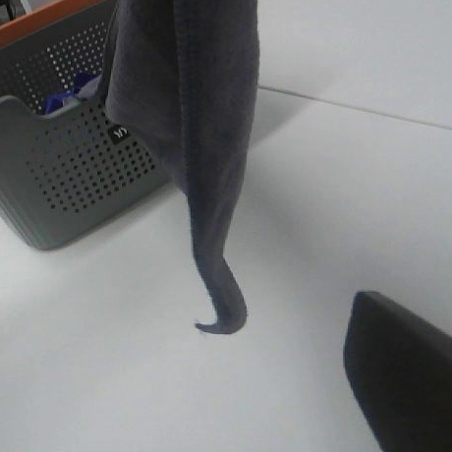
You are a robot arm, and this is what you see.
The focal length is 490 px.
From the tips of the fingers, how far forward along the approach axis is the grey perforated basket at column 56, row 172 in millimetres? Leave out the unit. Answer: 378
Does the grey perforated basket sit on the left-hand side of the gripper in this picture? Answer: yes
